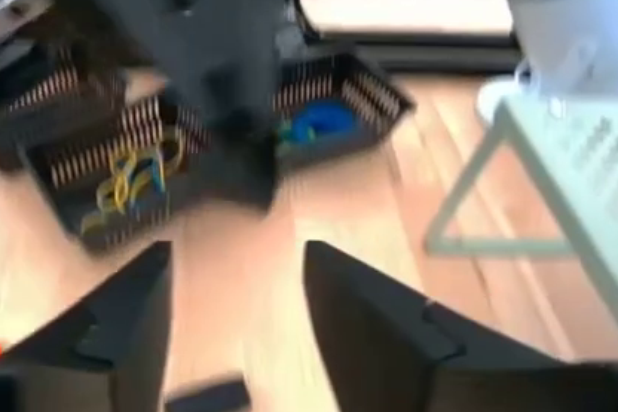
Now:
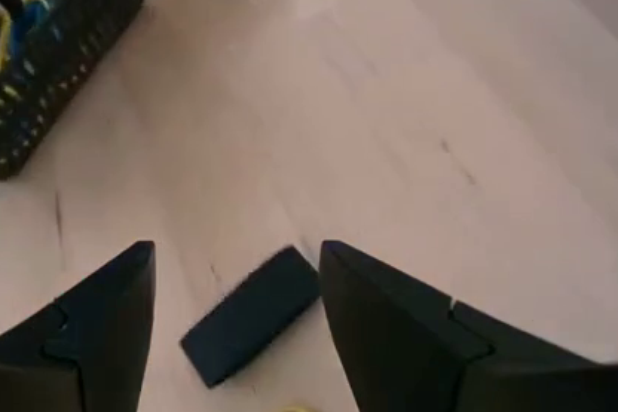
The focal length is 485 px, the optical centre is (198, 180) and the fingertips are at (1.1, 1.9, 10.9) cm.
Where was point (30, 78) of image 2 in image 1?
[142, 210]
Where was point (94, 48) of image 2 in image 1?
[177, 205]
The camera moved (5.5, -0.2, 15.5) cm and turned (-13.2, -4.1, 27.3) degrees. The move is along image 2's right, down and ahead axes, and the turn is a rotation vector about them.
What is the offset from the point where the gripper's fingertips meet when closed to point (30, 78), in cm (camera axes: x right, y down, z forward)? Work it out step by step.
Same point in image 1: (142, 210)
Lens distortion: small
Corrected for the turn = (142, 210) rotated by (13.2, 4.1, -27.3) degrees = (169, 116)
Parallax in x = 169 - 30 = 139 px
Pixels from centre = 169 - 198 = -29 px
Depth = (focal length * move right - pixels from centre * move ahead) / parallax = (485 * 5.5 - (-29) * 15.5) / 139 = (2667.5 - (-449.5)) / 139 = 3117 / 139 = 22.4 cm
Right of the camera = (x - centre x) * depth / focal length = (30 - 198) * 22.4 / 485 = -7.8 cm
Down from the camera = (y - centre y) * depth / focal length = (78 - 180) * 22.4 / 485 = -4.7 cm
From the fingertips = (right, down, depth) - fingertips = (-7.8, -4.7, 22.4) - (1.1, 1.9, 10.9) = (-8.9, -6.6, 11.5) cm
Between the fingers? no
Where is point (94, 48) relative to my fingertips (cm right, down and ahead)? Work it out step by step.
Same point in image 1: (177, 205)
Lens distortion: small
Corrected for the turn = (177, 205) rotated by (13.2, 4.1, -27.3) degrees = (198, 95)
Parallax in x = 198 - 94 = 104 px
Pixels from centre = 198 - 198 = 0 px
Depth = (focal length * move right - pixels from centre * move ahead) / parallax = (485 * 5.5 - 0 * 15.5) / 104 = (2667.5 - 0) / 104 = 2667.5 / 104 = 25.6 cm
Right of the camera = (x - centre x) * depth / focal length = (94 - 198) * 25.6 / 485 = -5.5 cm
Down from the camera = (y - centre y) * depth / focal length = (48 - 180) * 25.6 / 485 = -7.0 cm
From the fingertips = (right, down, depth) - fingertips = (-5.5, -7.0, 25.6) - (1.1, 1.9, 10.9) = (-6.6, -8.9, 14.7) cm
Between the fingers? no
